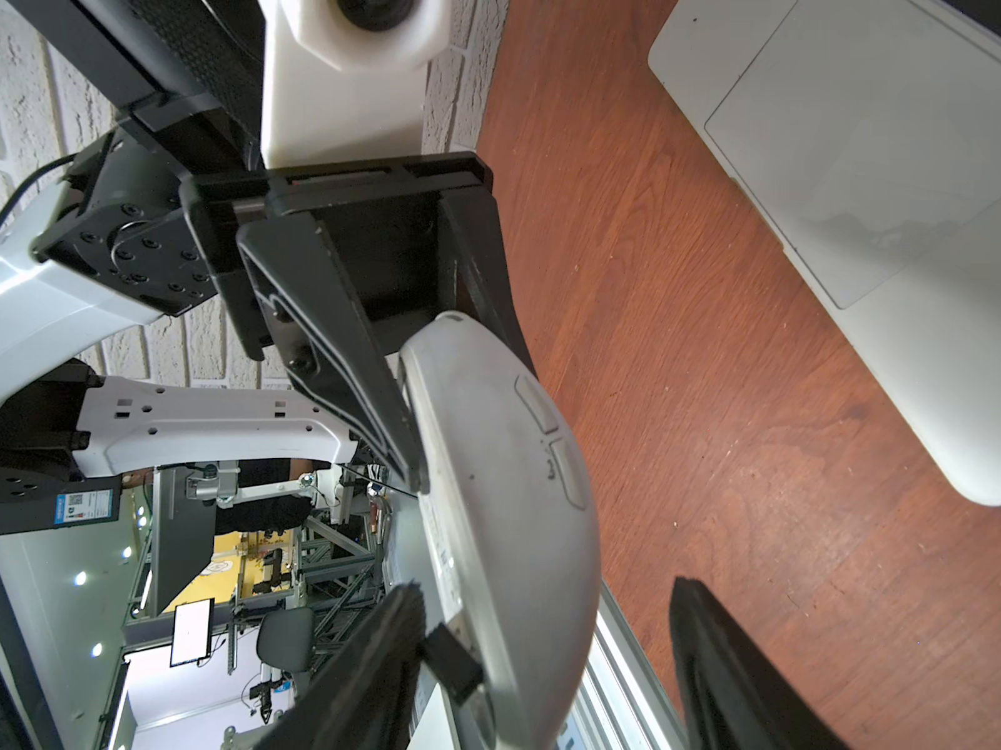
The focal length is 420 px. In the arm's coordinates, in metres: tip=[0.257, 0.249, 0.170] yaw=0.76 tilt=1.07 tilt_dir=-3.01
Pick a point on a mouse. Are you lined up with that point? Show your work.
Mouse: pixel (502, 486)
Where the gripper would land, going straight down: (552, 608)
Error right in the image ≈ -0.001 m
Error up in the image ≈ 0.026 m
Image right, in the arm's axes = (cos(yaw), sin(yaw)) = (cos(0.76), sin(0.76)) = (0.725, 0.689)
Image up, in the arm's axes = (-sin(yaw), cos(yaw)) = (-0.689, 0.725)
Move = error right * image right + error up * image up = -0.001 * (0.725, 0.689) + 0.026 * (-0.689, 0.725) = (-0.019, 0.018) m
New position = tip + move = (0.257, 0.249) + (-0.019, 0.018) = (0.238, 0.267) m
Distance to move = sqrt((-0.019)^2 + 0.018^2) = 0.026 m
Lined up (within 0.02 m)? 0.026 >= 0.02, so no
